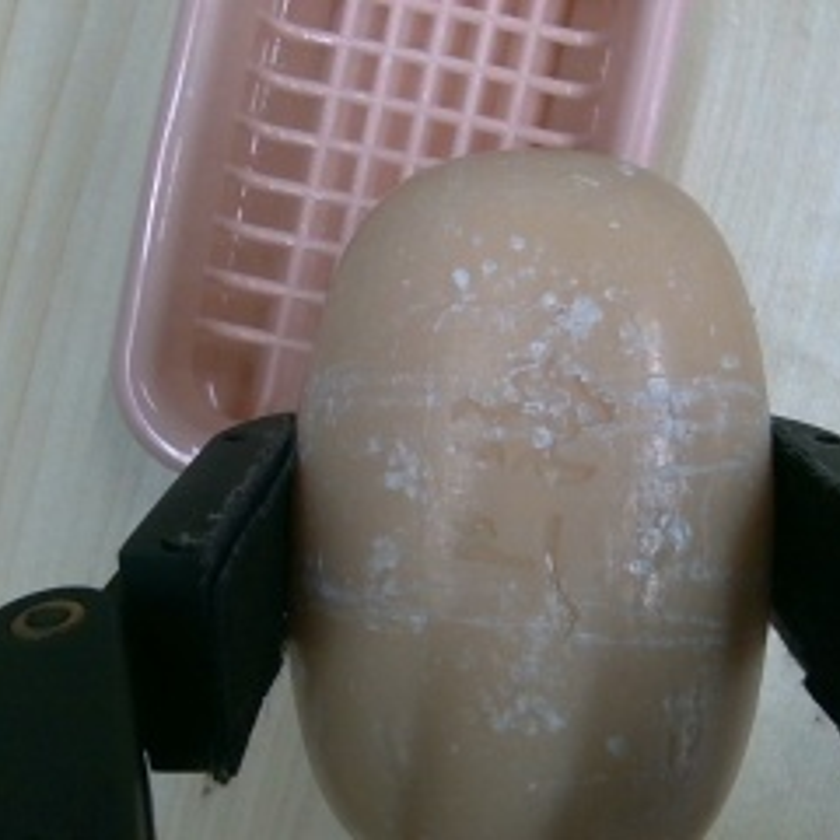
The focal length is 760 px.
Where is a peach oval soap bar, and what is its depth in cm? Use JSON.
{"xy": [533, 488], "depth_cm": 7.1}
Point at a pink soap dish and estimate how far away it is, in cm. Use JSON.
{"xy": [327, 96], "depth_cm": 15.1}
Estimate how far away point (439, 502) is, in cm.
7.2
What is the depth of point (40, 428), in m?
0.17
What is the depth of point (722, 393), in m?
0.07
